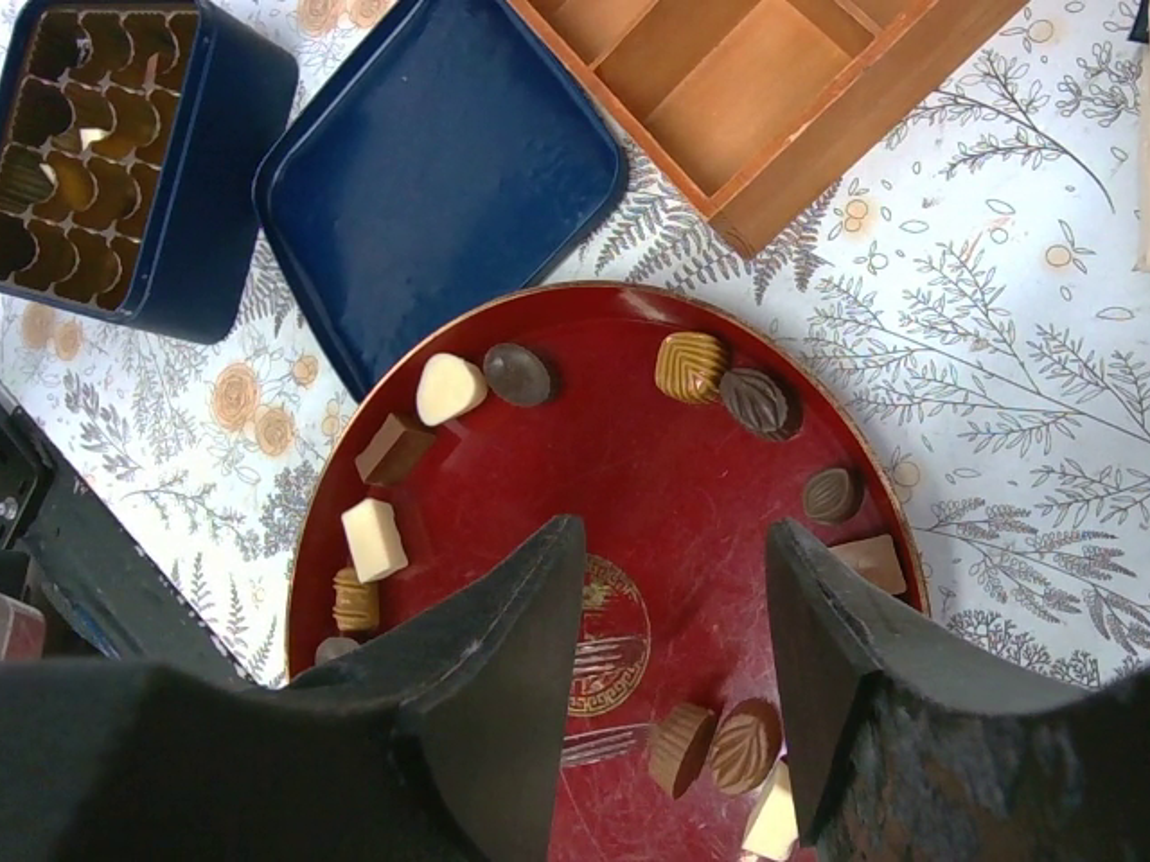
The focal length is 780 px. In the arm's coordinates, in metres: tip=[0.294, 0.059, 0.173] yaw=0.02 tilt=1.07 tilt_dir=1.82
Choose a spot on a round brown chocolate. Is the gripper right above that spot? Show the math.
Round brown chocolate: at (831, 492)
Spot straight below the gripper: (845, 544)
Error right in the image ≈ -0.002 m
Error up in the image ≈ 0.019 m
Image right, in the arm's axes = (cos(yaw), sin(yaw)) = (cos(0.02), sin(0.02)) = (1.000, 0.020)
Image up, in the arm's axes = (-sin(yaw), cos(yaw)) = (-0.020, 1.000)
Move = error right × image right + error up × image up = -0.002 × (1.000, 0.020) + 0.019 × (-0.020, 1.000) = (-0.002, 0.019) m
Target = tip + move = (0.294, 0.059) + (-0.002, 0.019) = (0.292, 0.078) m
Length of the move = √((-0.002)² + 0.019²) = 0.019 m
Lined up (within 0.02 m)? 0.019 < 0.02, so yes
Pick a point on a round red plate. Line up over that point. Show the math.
Round red plate: at (629, 458)
Spot straight below the gripper: (845, 544)
Error right in the image ≈ -0.091 m
Error up in the image ≈ 0.039 m
Image right, in the arm's axes = (cos(yaw), sin(yaw)) = (cos(0.02), sin(0.02)) = (1.000, 0.020)
Image up, in the arm's axes = (-sin(yaw), cos(yaw)) = (-0.020, 1.000)
Move = error right × image right + error up × image up = -0.091 × (1.000, 0.020) + 0.039 × (-0.020, 1.000) = (-0.092, 0.037) m
Target = tip + move = (0.294, 0.059) + (-0.092, 0.037) = (0.202, 0.096) m
Length of the move = √((-0.092)² + 0.037²) = 0.099 m
Lined up before moving (within 0.02 m)? 0.099 ≥ 0.02, so no
